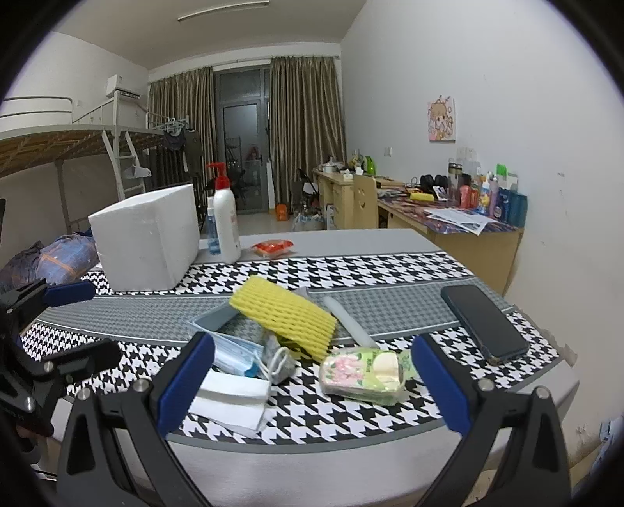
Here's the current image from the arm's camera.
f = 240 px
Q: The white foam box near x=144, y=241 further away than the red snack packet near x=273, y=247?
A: no
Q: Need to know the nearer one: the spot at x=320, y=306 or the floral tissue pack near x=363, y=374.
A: the floral tissue pack near x=363, y=374
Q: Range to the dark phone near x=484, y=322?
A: 25cm
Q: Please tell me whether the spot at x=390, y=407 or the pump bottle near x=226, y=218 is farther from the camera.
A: the pump bottle near x=226, y=218
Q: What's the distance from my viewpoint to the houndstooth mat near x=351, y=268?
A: 43cm
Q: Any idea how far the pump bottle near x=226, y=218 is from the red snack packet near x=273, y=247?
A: 11cm
